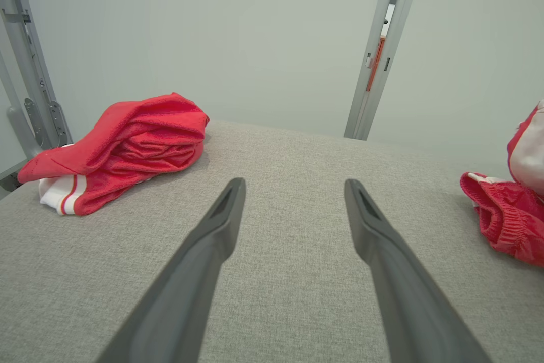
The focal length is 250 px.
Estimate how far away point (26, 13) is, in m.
0.653
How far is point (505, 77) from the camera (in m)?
0.666
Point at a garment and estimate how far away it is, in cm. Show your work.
Location: (142, 142)
Opposite edges: (39, 188), (202, 111)
Apparent size = sqrt((202 - 39)^2 + (188 - 111)^2) = 180 px
Physical size: about 19.0 cm
Distance from the camera = focal length * physical size / apparent size = 250 * 19.0 / 180 = 26.4 cm
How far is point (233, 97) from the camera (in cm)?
76.5
